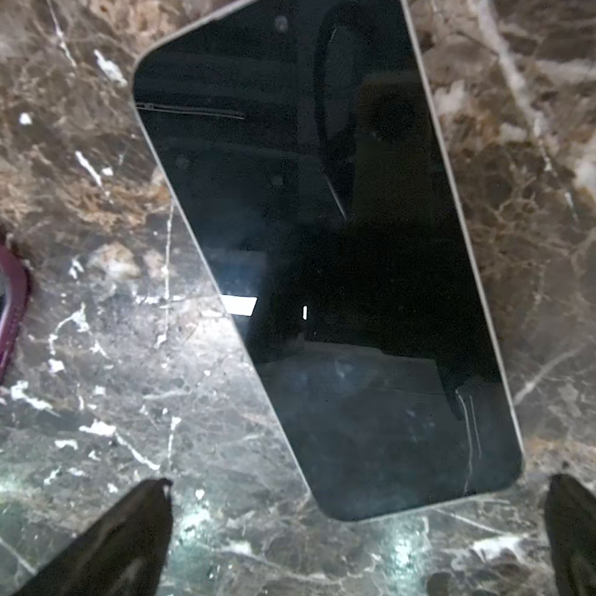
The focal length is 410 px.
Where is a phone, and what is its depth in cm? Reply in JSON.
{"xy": [282, 96], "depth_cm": 10.4}
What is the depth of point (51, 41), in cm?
10.9
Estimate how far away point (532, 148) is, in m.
0.107
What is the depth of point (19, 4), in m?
0.107
